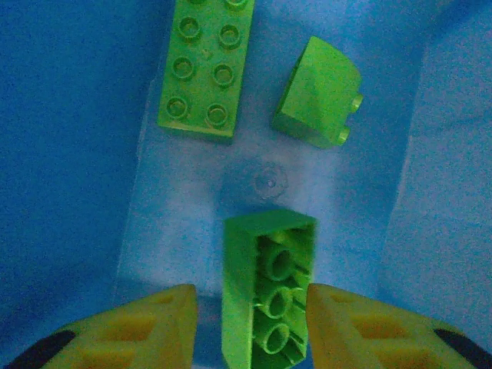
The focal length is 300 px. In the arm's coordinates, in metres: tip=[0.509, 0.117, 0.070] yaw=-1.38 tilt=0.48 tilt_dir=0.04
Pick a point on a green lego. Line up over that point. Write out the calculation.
Green lego: at (318, 100)
Going straight down, the gripper lands at: (248, 286)
Error right in the image ~ 0.028 m
Error up in the image ~ 0.068 m
Image right, in the arm's axes = (cos(yaw), sin(yaw)) = (cos(-1.38), sin(-1.38)) = (0.190, -0.982)
Image up, in the arm's axes = (-sin(yaw), cos(yaw)) = (0.982, 0.190)
Move = error right * image right + error up * image up = 0.028 * (0.190, -0.982) + 0.068 * (0.982, 0.190) = (0.072, -0.015) m
New position = tip + move = (0.509, 0.117) + (0.072, -0.015) = (0.581, 0.102) m
Distance to move = sqrt(0.072**2 + (-0.015)**2) = 0.074 m
Lined up before moving (within 0.02 m)? 0.074 >= 0.02, so no
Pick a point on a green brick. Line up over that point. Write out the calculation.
Green brick: at (211, 28)
Going straight down, the gripper lands at: (248, 286)
Error right in the image ~ -0.014 m
Error up in the image ~ 0.098 m
Image right, in the arm's axes = (cos(yaw), sin(yaw)) = (cos(-1.38), sin(-1.38)) = (0.190, -0.982)
Image up, in the arm's axes = (-sin(yaw), cos(yaw)) = (0.982, 0.190)
Move = error right * image right + error up * image up = -0.014 * (0.190, -0.982) + 0.098 * (0.982, 0.190) = (0.094, 0.032) m
New position = tip + move = (0.509, 0.117) + (0.094, 0.032) = (0.603, 0.149) m
Distance to move = sqrt(0.094**2 + 0.032**2) = 0.099 m
Lined up before moving (within 0.02 m)? 0.099 >= 0.02, so no
